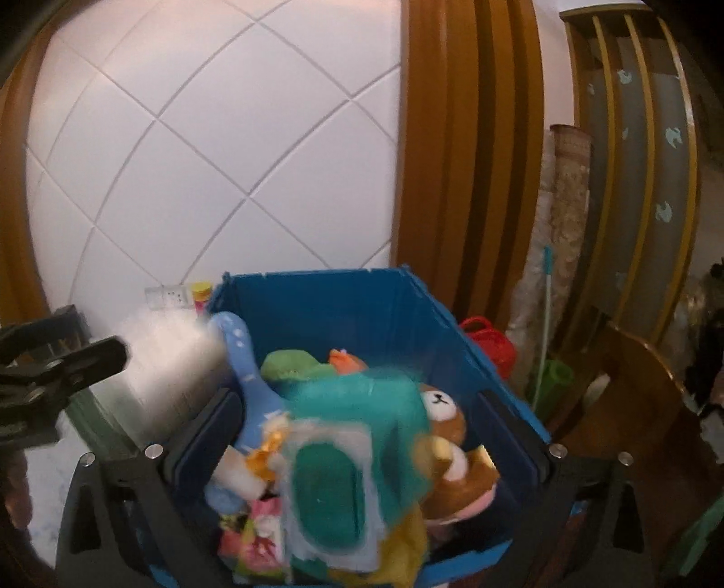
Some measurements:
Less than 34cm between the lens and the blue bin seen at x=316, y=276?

No

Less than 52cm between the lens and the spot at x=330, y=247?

No

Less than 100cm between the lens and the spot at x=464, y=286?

Yes

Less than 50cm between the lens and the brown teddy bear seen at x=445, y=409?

Yes

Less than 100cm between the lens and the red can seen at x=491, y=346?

Yes

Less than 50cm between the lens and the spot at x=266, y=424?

Yes

